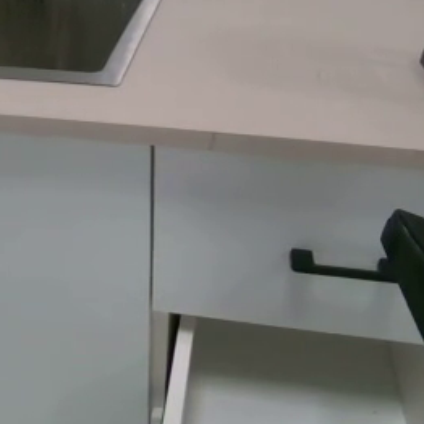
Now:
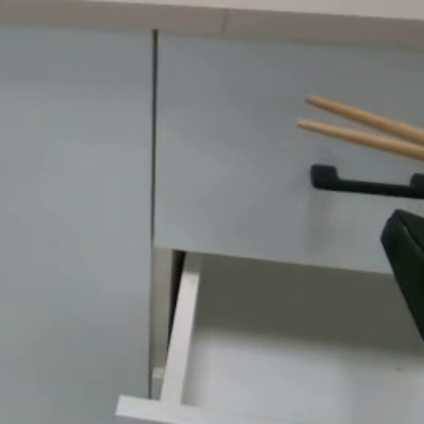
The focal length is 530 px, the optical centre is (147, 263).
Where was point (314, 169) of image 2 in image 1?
[293, 252]
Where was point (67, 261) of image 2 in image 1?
[74, 321]
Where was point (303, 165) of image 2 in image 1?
[284, 249]
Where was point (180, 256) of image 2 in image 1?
[176, 318]
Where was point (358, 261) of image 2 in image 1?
[333, 326]
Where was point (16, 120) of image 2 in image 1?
[31, 208]
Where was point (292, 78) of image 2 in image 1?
[272, 183]
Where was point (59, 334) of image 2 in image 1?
[65, 380]
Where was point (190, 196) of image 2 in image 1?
[184, 272]
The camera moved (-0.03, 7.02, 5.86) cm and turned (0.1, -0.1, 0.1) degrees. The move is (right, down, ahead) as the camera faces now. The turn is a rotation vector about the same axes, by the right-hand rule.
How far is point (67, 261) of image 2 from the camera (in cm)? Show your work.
Match in image 1: (74, 321)
Lens distortion: small
Without the rotation = (74, 321) rotated by (-0.1, 0.1, -0.1) degrees = (75, 322)
Disparity in y = 322 − 261 = 61 px
Pixels from centre = 322 − 263 = 59 px
Depth = (focal length × move down − pixels from centre × move ahead) / disparity = (530 × 7.02 − 59 × 5.86) / 61 = (3720.6 − 345.74) / 61 = 3374.86 / 61 = 55.3 cm
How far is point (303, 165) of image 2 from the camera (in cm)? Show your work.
Match in image 1: (284, 249)
Lens distortion: small
Without the rotation = (284, 249) rotated by (-0.1, 0.1, -0.1) degrees = (285, 250)
Disparity in y = 250 − 165 = 85 px
Pixels from centre = 250 − 263 = -13 px
Depth = (focal length × move down − pixels from centre × move ahead) / disparity = (530 × 7.02 − (-13) × 5.86) / 85 = (3720.6 − (-76.18)) / 85 = 3796.78 / 85 = 44.7 cm
